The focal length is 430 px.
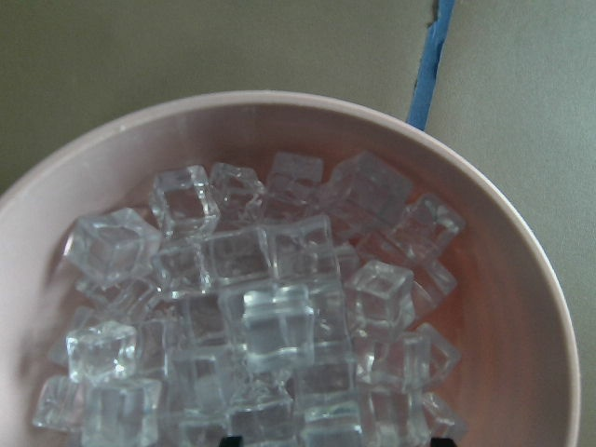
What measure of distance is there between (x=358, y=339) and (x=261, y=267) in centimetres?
4.9

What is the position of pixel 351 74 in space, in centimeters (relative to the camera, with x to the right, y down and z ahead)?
(2.7, -7.6, 22.0)

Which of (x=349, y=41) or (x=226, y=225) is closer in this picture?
(x=226, y=225)

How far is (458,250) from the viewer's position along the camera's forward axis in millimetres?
169

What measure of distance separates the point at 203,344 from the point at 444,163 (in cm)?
11.1

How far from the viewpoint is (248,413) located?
16.6cm

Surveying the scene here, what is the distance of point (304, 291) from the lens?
0.153 m

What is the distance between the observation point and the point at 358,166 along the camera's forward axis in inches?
6.10

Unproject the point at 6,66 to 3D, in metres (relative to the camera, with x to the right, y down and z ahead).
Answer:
(-0.139, -0.074, 0.204)

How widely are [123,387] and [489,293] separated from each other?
14.2 cm

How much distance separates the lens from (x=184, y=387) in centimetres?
16.6

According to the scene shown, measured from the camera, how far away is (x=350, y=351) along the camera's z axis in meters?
0.168

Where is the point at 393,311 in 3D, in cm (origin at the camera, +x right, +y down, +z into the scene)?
(3.6, 3.5, 16.7)

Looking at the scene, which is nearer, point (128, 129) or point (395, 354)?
point (128, 129)

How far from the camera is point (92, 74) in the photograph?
0.209 meters

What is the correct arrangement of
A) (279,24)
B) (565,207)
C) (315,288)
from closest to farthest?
(315,288)
(279,24)
(565,207)

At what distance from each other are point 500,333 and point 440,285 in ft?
0.093

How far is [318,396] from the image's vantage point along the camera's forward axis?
167 mm

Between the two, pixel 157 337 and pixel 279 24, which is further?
pixel 279 24

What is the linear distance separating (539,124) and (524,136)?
0.035 feet

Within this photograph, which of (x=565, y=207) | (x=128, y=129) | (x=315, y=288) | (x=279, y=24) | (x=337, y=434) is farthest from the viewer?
(x=565, y=207)

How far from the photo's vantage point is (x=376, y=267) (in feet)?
0.566
